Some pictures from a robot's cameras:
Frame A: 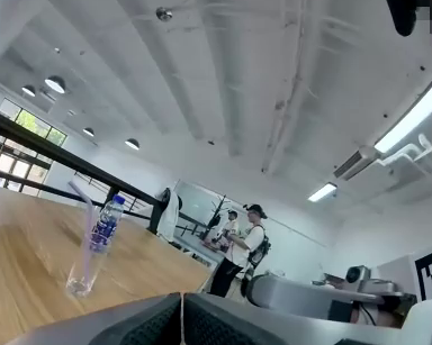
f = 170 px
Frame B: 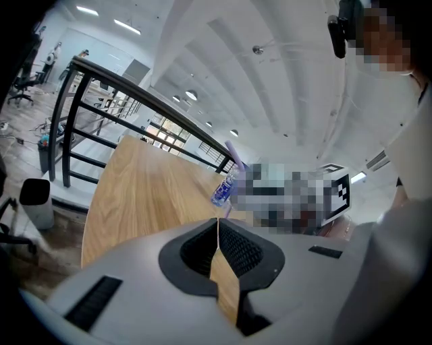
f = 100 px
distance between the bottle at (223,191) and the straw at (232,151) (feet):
1
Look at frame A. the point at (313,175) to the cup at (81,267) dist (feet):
18
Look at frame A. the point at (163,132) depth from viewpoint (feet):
22
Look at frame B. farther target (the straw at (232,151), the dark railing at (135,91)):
dark railing
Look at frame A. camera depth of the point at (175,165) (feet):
20
